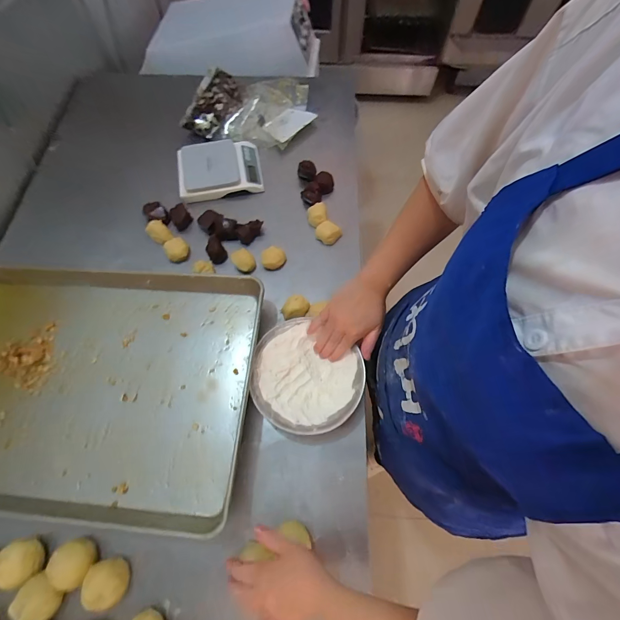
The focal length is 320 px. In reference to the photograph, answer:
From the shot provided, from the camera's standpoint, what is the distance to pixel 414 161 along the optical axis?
1.74 m

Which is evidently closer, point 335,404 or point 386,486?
point 335,404

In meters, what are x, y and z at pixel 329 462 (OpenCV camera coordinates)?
(0.033, 0.253, 0.529)

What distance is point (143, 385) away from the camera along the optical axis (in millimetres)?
556

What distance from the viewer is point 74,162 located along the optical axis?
2.762ft

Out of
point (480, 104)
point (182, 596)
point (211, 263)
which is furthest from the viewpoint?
point (211, 263)

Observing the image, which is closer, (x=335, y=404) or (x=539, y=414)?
(x=539, y=414)

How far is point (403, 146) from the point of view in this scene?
1.76 meters

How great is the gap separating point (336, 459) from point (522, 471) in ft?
1.22

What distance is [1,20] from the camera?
0.64 meters

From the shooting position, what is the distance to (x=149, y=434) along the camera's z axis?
0.52 m

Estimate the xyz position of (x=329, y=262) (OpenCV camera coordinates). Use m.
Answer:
(0.043, -0.104, 0.694)

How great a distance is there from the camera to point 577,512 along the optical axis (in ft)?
0.55

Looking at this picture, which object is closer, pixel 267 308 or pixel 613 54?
pixel 613 54

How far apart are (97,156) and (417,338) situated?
3.193 ft

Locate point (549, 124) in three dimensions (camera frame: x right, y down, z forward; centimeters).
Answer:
(16.4, -12.7, 21.8)

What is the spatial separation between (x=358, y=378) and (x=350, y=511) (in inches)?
8.05

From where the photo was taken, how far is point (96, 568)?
0.45m

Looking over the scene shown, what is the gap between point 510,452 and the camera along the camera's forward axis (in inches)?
8.17

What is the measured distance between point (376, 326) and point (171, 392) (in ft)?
1.20

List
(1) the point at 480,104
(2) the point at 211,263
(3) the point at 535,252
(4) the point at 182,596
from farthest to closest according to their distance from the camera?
(2) the point at 211,263 > (4) the point at 182,596 > (1) the point at 480,104 > (3) the point at 535,252

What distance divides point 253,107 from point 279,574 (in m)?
0.94

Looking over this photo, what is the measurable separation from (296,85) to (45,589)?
1.10 meters
